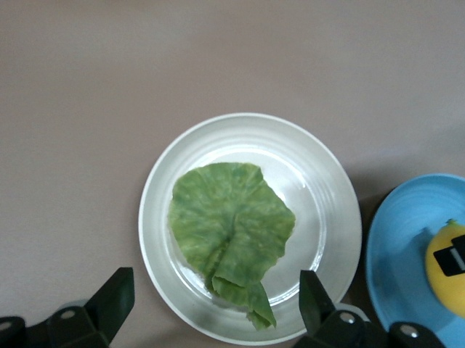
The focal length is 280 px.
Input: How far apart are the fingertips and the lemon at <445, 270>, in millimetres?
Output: 210
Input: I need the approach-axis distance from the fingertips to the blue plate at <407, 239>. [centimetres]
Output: 12.3
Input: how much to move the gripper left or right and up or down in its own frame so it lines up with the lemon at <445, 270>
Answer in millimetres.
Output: 193 to the right / 26 down
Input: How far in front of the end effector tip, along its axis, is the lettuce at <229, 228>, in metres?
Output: 0.081
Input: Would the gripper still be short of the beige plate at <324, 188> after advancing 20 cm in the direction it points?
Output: no
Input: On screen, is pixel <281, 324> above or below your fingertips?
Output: below
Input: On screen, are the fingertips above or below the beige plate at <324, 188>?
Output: below
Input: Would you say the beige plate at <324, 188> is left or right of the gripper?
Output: right
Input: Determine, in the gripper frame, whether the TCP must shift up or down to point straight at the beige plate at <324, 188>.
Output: up
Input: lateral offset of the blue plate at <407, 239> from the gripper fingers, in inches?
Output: 7.4 to the right
